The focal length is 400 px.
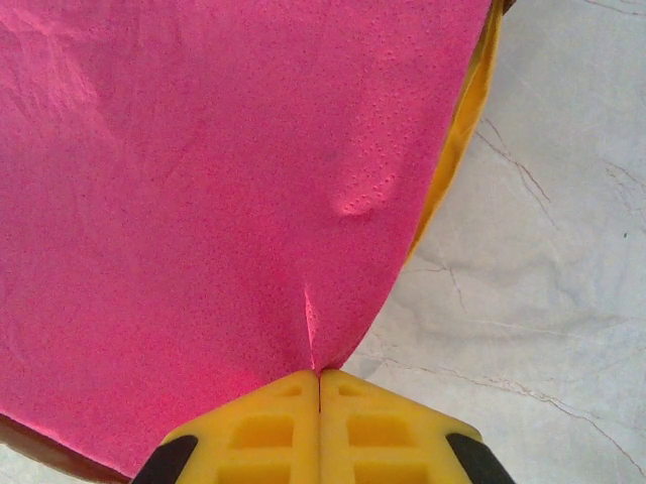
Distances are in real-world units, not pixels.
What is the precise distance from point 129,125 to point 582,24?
0.460 ft

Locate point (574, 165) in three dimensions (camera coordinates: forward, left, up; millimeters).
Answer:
(128, -84, 25)

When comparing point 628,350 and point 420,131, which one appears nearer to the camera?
point 420,131

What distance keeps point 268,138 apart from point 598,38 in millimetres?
109

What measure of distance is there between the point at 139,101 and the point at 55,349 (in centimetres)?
7.2

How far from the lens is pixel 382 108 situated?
9.1cm

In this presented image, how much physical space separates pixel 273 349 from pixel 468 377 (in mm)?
80

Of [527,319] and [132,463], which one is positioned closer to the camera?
[132,463]

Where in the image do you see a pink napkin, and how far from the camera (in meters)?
[203, 202], 0.104 meters

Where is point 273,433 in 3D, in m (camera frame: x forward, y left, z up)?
(0.071, 0.008, -0.034)

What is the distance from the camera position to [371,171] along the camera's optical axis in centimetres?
9.3

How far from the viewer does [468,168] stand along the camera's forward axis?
13.4 centimetres

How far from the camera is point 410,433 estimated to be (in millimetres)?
67

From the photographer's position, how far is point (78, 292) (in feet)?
0.354

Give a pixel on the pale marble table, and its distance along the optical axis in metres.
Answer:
[545,304], 0.134 metres

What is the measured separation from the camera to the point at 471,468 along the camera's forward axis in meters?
0.055

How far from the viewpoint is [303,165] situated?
99 mm

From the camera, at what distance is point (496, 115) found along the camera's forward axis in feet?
0.429
